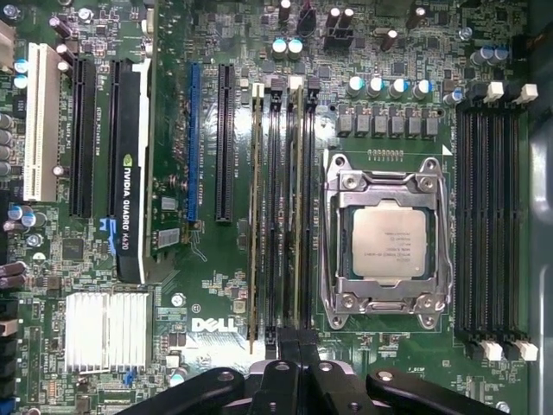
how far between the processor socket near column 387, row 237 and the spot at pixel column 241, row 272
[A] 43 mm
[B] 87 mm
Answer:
[B]
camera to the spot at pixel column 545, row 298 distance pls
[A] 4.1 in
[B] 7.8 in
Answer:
[B]
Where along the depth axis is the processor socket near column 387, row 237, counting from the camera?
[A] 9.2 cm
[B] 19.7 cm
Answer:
[B]
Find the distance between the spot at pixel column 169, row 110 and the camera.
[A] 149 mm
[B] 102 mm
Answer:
[A]
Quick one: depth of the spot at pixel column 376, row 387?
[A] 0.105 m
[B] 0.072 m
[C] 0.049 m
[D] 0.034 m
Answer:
[A]
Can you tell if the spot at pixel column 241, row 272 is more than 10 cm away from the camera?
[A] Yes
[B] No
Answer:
[A]
